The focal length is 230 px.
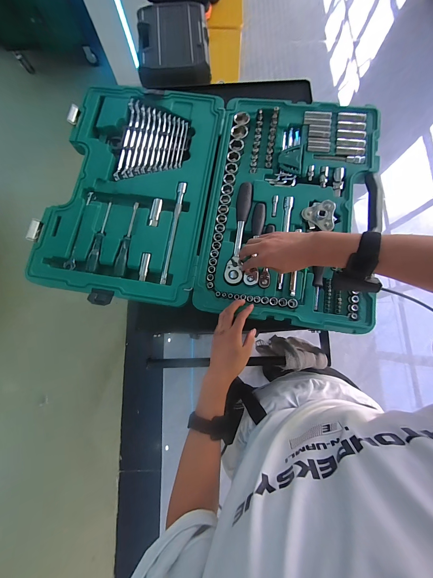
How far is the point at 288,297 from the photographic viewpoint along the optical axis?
1.585 feet

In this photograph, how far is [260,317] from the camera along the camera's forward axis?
1.553 ft

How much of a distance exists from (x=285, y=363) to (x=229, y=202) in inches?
15.81

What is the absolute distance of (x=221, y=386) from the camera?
0.412 meters

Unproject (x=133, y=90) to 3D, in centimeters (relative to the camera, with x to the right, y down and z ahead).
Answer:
(-21.9, -52.6, 60.9)

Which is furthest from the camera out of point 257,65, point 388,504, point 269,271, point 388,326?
point 257,65

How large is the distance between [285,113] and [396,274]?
47.9cm

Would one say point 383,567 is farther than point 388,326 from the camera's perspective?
No

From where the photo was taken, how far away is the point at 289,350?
0.566 metres

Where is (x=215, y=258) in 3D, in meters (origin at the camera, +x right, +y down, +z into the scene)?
(-0.003, -0.067, 0.512)

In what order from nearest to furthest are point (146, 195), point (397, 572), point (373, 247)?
1. point (397, 572)
2. point (373, 247)
3. point (146, 195)

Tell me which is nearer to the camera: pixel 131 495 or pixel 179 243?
pixel 179 243

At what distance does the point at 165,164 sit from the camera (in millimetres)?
568

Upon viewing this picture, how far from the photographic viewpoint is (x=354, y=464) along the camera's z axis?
213 millimetres

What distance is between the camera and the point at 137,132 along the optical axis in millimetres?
593

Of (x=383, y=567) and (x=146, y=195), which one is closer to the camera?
(x=383, y=567)

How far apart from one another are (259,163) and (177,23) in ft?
2.616

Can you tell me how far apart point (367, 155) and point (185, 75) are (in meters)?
0.742

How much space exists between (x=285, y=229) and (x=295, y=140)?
240 millimetres

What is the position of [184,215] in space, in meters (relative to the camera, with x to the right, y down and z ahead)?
(-0.076, -0.172, 0.539)

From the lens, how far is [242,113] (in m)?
0.578

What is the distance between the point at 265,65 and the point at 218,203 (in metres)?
1.759

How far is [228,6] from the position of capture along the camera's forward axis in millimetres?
979
